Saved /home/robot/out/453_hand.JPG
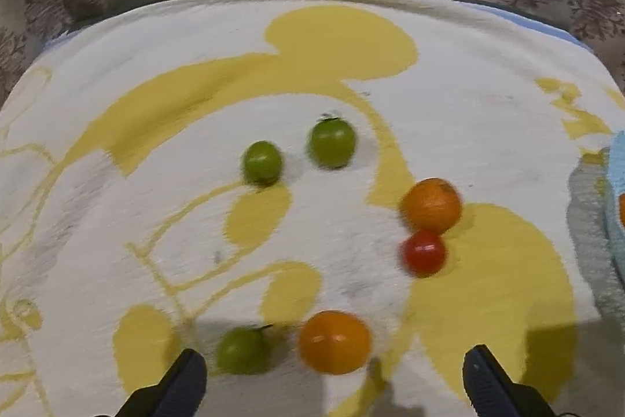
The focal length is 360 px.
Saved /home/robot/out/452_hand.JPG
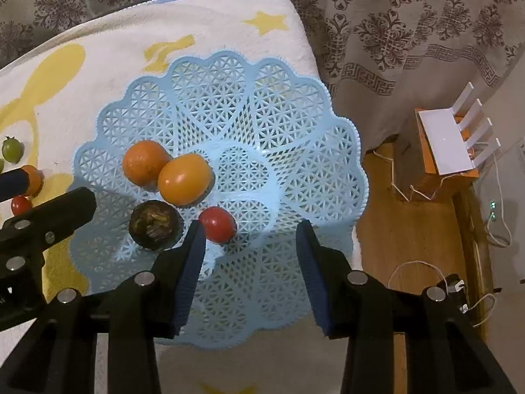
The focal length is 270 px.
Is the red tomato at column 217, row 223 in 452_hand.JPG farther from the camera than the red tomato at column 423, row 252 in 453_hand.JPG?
No.
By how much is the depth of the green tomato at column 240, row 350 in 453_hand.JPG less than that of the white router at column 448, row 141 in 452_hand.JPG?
474 mm.
